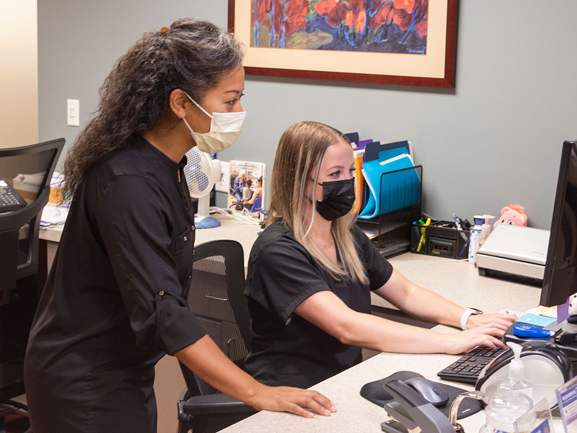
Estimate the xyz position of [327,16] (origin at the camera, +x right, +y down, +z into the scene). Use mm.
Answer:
(155, -789, 2635)

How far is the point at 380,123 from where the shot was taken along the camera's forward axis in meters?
2.62

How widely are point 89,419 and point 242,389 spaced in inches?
12.2

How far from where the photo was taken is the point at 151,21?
3154 millimetres

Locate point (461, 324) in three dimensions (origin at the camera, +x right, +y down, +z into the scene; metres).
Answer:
(0.44, 0.28, 1.72)

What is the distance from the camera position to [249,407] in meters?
1.44

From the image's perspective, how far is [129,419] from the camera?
1334mm

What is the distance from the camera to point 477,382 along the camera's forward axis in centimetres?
130

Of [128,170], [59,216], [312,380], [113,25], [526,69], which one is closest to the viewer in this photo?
[128,170]

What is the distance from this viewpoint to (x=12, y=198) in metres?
2.36

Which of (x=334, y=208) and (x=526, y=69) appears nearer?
(x=334, y=208)

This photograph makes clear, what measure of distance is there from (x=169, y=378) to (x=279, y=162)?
2.92 ft

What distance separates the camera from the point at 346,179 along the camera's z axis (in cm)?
170

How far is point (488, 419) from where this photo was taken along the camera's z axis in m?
1.01

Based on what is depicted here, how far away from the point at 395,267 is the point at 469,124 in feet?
1.98

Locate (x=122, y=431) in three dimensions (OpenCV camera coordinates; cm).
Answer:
(-33, 43, 133)

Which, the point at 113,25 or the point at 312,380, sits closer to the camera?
the point at 312,380

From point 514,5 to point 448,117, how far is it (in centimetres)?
44

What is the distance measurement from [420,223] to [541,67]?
2.23 ft

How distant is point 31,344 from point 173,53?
0.65 m

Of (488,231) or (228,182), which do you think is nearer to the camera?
(488,231)

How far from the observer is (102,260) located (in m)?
1.25

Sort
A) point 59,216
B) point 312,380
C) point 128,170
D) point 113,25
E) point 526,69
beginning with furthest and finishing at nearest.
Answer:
1. point 113,25
2. point 59,216
3. point 526,69
4. point 312,380
5. point 128,170
